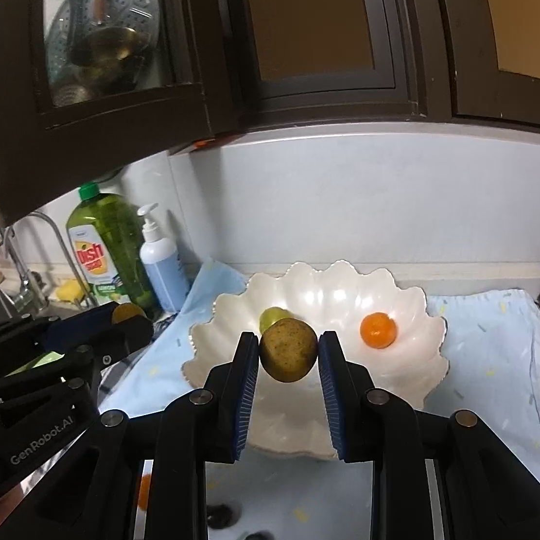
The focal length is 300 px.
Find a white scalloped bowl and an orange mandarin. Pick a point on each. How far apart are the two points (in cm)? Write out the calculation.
White scalloped bowl: pixel (409, 353), depth ≈ 30.7 cm
Orange mandarin: pixel (377, 329), depth ≈ 33.4 cm
Difference in the image plane ≈ 4.1 cm
Depth difference = 33.4 - 30.7 = 2.7 cm
Straight-line distance = √(difference in the image plane² + depth difference²) = √(4.1² + 2.7²) = 4.9 cm
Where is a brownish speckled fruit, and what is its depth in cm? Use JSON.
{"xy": [288, 350], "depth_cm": 11.3}
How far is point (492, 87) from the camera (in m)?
0.301
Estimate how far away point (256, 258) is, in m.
0.460
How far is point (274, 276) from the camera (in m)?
0.422
